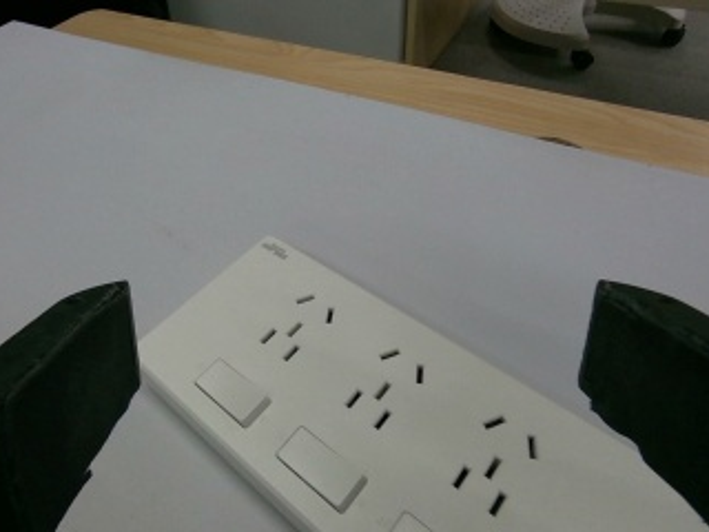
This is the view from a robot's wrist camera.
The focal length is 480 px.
The true width of the white rocker switch @ (324, 471) is 0.013 m.
Along the camera's viewing axis, the white rocker switch @ (324, 471) is 0.158 m out.
